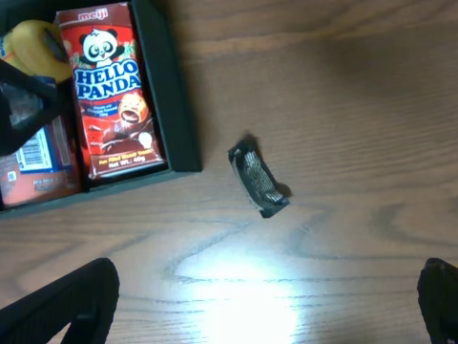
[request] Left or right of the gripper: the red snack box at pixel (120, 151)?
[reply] left
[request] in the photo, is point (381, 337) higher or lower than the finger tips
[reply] lower
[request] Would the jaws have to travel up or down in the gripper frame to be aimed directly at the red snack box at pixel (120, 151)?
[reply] down
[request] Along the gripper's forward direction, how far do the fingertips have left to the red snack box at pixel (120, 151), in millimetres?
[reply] 166mm
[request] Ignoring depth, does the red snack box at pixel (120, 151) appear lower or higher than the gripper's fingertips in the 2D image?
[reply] higher
